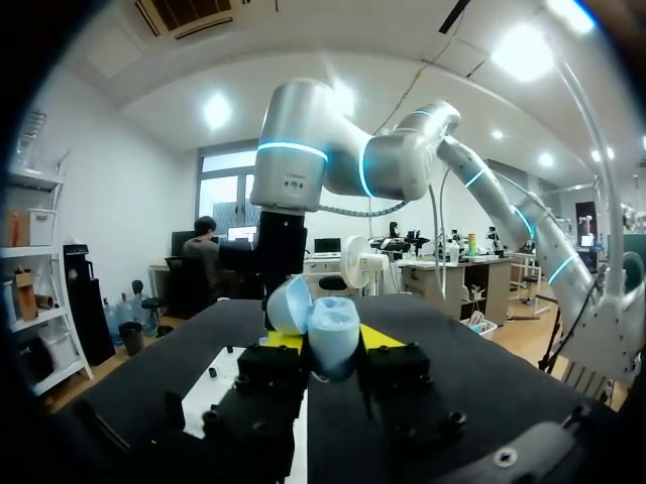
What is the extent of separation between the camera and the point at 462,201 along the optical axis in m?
2.807

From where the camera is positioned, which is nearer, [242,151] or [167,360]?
[167,360]

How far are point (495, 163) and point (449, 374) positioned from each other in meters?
4.370

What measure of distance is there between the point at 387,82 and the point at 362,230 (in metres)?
1.884

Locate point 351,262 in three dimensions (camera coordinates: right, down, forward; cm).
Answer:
(11.2, 9.4, 122.8)

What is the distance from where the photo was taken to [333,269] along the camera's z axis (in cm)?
232.4

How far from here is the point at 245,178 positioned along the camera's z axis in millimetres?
2882

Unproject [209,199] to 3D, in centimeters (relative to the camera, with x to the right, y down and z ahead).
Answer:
(-192.3, -74.1, 286.9)

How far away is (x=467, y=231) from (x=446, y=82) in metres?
2.225

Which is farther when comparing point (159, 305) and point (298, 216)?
point (159, 305)

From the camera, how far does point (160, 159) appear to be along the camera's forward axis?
6.663 feet

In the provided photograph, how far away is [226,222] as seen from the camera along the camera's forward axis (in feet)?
9.454

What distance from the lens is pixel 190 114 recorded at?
169.6 centimetres

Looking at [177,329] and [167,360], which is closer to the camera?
[167,360]

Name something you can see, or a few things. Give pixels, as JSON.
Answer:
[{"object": "earbud case", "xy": [328, 338]}]

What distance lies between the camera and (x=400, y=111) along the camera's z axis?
6.708 ft

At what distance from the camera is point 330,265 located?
231.6 centimetres

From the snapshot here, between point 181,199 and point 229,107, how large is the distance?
1618mm
